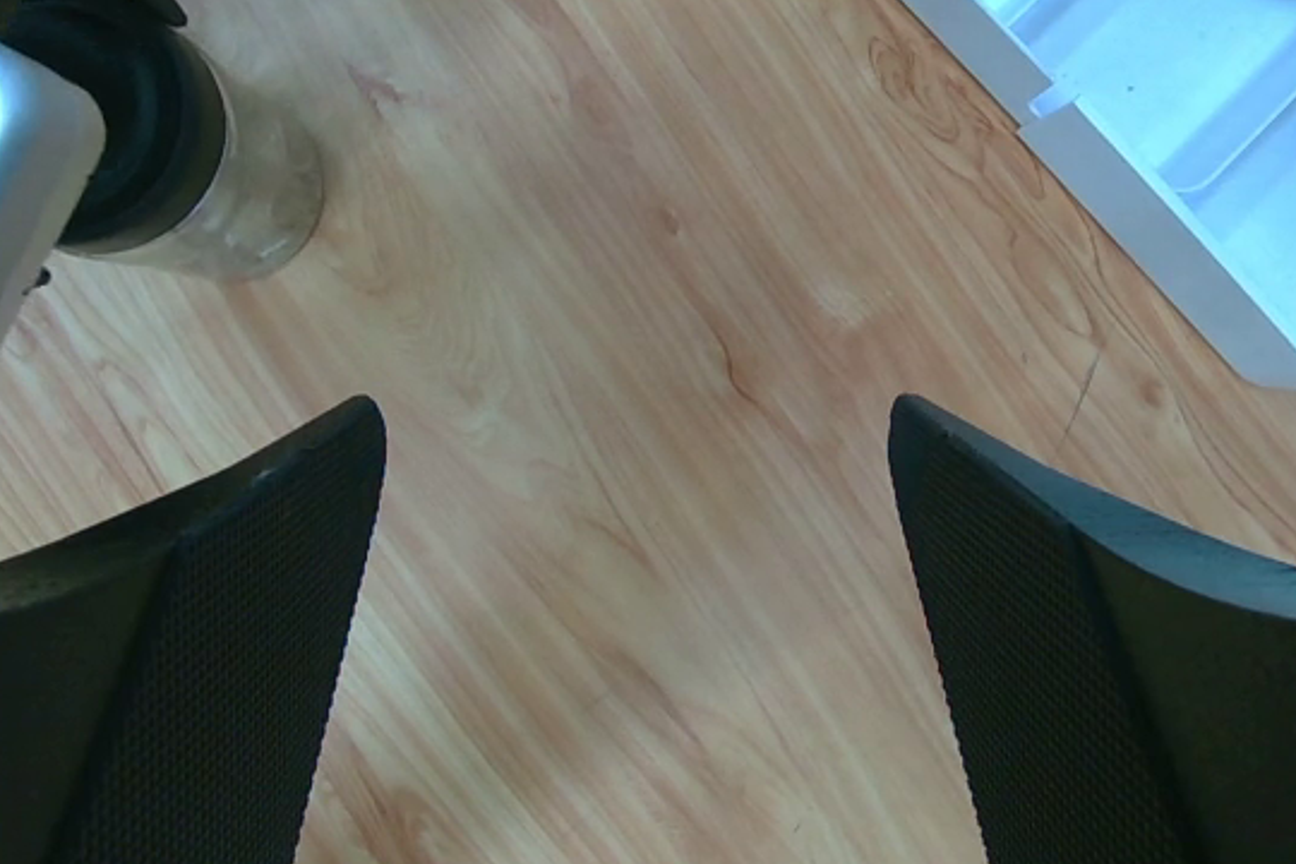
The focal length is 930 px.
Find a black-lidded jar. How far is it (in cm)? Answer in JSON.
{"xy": [205, 186], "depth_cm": 23.0}
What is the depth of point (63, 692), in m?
0.067
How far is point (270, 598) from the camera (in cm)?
10.4
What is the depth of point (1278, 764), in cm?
6.1
